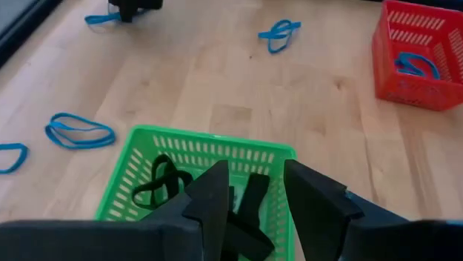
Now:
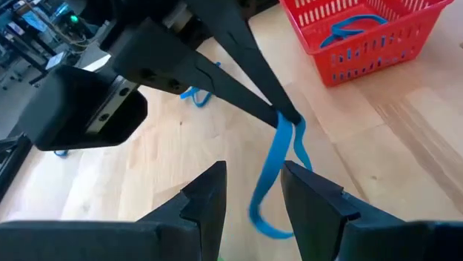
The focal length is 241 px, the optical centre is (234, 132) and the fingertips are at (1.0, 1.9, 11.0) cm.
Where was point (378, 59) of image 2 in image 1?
[421, 99]
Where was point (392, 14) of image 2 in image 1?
[445, 72]
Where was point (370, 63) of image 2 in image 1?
[415, 99]
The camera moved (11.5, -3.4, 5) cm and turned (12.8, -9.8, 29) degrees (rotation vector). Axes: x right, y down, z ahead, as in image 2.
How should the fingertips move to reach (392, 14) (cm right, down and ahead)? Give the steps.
In image 1: (445, 72)
Lens distortion: small
Without the rotation = (445, 72) rotated by (-12.8, 9.8, -29) degrees = (456, 8)
Shift in x = 456 - 392 = 64 px
Pixels from centre = 456 - 234 = 222 px
Depth = (focal length * move right - pixels from centre * move ahead) / shift = (241 * 11.5 - 222 * 5) / 64 = (2771.5 - 1110) / 64 = 1661.5 / 64 = 26.0 cm
Right of the camera ~ 17.3 cm
Down from the camera ~ -12.9 cm
Offset = (right, down, depth) - fingertips = (17.3, -12.9, 26.0) - (1.0, 1.9, 11.0) = (16.3, -14.8, 15.0) cm
Between the fingers? no
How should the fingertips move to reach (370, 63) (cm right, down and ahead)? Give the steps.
In image 1: (415, 99)
Lens distortion: small
Without the rotation = (415, 99) rotated by (-12.8, 9.8, -29) degrees = (445, 48)
Shift in x = 445 - 370 = 75 px
Pixels from centre = 445 - 234 = 211 px
Depth = (focal length * move right - pixels from centre * move ahead) / shift = (241 * 11.5 - 211 * 5) / 75 = (2771.5 - 1055) / 75 = 1716.5 / 75 = 22.9 cm
Right of the camera ~ 13.1 cm
Down from the camera ~ -6.6 cm
Offset = (right, down, depth) - fingertips = (13.1, -6.6, 22.9) - (1.0, 1.9, 11.0) = (12.1, -8.5, 11.9) cm
Between the fingers? no
